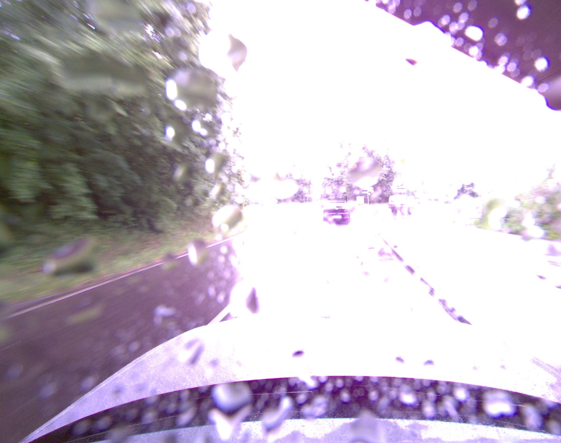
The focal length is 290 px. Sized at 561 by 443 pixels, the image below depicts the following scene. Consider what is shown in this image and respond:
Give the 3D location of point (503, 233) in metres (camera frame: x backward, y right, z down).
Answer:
(-9.70, 8.31, 0.48)

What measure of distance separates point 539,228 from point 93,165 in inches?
565

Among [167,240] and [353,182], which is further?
[353,182]

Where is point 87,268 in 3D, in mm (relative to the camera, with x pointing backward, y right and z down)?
(-8855, -4934, 1166)

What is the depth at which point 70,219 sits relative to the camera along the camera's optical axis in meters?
10.3

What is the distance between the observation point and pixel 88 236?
10188 millimetres

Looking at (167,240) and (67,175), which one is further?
(167,240)

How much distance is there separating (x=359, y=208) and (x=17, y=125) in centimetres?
3198

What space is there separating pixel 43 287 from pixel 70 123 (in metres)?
4.69

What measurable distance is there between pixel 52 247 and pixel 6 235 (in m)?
0.92

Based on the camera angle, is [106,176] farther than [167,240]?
No

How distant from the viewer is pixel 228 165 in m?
15.8

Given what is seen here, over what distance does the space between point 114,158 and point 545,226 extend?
14.1 m

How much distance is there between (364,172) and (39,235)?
36272mm

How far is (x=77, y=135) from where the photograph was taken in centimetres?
877

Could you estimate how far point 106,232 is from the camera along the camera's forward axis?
1092 centimetres

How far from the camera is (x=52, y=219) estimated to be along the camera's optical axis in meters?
10.0

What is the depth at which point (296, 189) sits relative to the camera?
66.3 m

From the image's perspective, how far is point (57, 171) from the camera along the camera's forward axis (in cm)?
1008

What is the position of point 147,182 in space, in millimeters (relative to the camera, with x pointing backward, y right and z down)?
(-12673, -5122, -1600)

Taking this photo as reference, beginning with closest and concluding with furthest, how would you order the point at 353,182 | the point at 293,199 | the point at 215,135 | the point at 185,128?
the point at 185,128, the point at 215,135, the point at 353,182, the point at 293,199

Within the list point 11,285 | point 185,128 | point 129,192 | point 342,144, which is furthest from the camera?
point 342,144

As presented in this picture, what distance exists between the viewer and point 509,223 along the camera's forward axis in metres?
9.89
